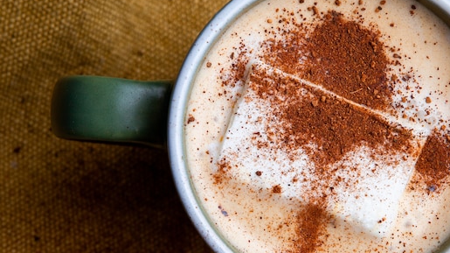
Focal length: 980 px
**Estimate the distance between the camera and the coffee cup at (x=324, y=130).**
25.0 cm

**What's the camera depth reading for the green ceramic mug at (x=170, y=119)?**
24.8 cm

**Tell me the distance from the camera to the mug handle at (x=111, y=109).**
25.0 cm

